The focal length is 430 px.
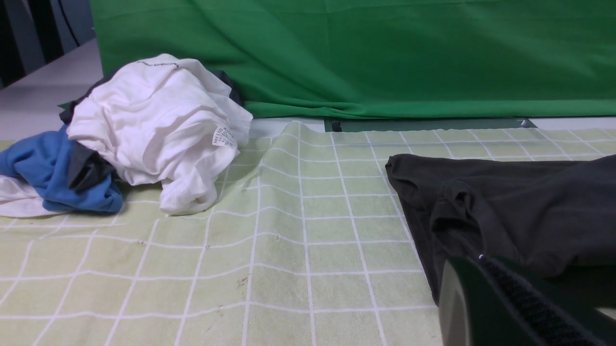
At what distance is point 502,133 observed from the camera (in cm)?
59.3

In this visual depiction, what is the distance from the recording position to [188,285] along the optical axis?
0.343 meters

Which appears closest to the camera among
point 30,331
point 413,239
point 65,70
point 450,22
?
point 30,331

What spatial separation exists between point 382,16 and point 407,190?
274mm

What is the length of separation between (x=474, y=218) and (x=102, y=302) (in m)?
0.292

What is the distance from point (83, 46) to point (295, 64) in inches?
26.75

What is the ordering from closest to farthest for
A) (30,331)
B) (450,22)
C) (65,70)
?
(30,331), (450,22), (65,70)

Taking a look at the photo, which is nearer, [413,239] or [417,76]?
[413,239]

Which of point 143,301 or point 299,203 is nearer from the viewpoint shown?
point 143,301

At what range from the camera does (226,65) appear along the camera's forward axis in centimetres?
62.7

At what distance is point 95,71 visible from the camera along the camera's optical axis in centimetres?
85.7

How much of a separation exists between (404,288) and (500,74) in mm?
426

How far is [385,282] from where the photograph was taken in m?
0.347

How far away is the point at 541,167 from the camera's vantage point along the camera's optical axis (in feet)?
1.637

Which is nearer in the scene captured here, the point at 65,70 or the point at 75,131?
the point at 75,131

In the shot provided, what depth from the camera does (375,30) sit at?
60.0 centimetres

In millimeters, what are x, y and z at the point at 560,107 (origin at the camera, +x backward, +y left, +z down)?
(-649, -373, -106)

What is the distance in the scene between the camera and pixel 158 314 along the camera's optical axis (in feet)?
1.042

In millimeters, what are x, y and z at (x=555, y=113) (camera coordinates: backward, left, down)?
(-646, -363, -96)

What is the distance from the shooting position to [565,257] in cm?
30.5

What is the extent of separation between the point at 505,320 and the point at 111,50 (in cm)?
65.6

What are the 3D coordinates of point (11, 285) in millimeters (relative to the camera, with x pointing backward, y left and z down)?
(-341, 233, 84)

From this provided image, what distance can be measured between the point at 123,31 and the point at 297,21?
24.1 cm
